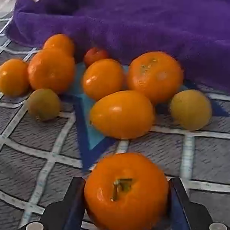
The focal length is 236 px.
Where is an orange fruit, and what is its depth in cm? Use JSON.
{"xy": [125, 194], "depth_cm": 9.1}
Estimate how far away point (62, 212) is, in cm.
8.4
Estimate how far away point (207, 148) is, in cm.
14.5
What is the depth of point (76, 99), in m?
0.183
